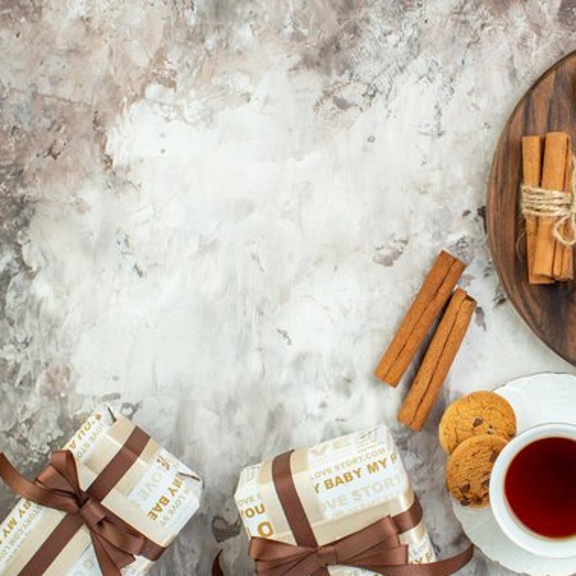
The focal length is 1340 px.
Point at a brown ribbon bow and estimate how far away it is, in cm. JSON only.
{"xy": [341, 550], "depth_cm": 91.4}
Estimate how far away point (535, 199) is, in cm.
91.7
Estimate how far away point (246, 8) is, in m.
1.005
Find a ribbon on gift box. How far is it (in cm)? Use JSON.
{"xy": [88, 512], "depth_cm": 90.9}
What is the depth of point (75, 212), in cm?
100.1
